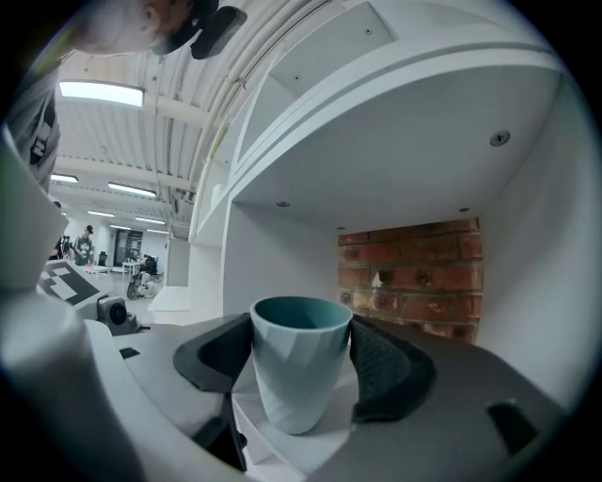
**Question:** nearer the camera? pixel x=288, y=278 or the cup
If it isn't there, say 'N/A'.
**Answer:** Looking at pixel x=288, y=278 and the cup, what sits nearer the lens is the cup.

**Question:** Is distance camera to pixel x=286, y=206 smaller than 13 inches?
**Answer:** yes

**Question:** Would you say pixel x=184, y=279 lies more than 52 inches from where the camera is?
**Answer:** yes

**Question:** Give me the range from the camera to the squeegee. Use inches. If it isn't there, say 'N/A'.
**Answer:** N/A

